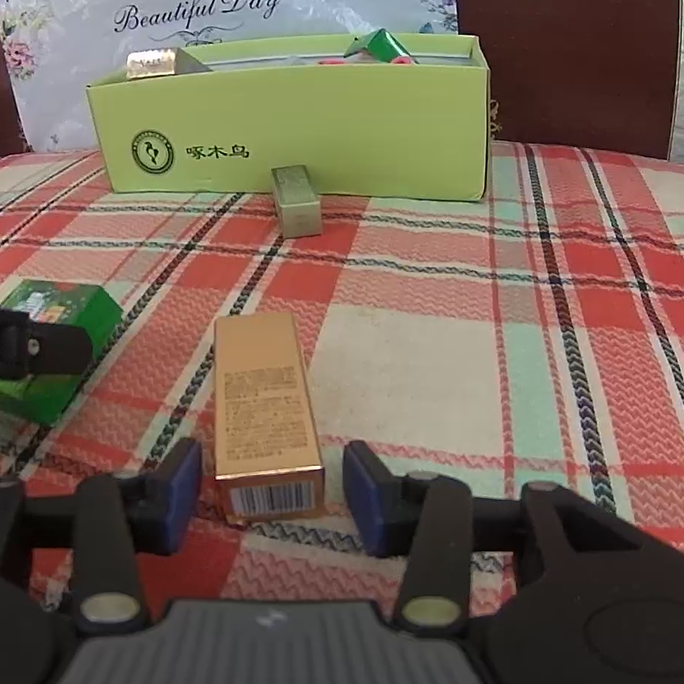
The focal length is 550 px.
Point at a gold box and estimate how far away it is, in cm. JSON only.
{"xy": [270, 473], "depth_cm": 12.8}
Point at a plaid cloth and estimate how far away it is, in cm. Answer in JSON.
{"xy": [614, 327], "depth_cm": 21.6}
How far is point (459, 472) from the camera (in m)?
0.17
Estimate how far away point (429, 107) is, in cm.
30.0
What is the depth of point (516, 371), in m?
0.21
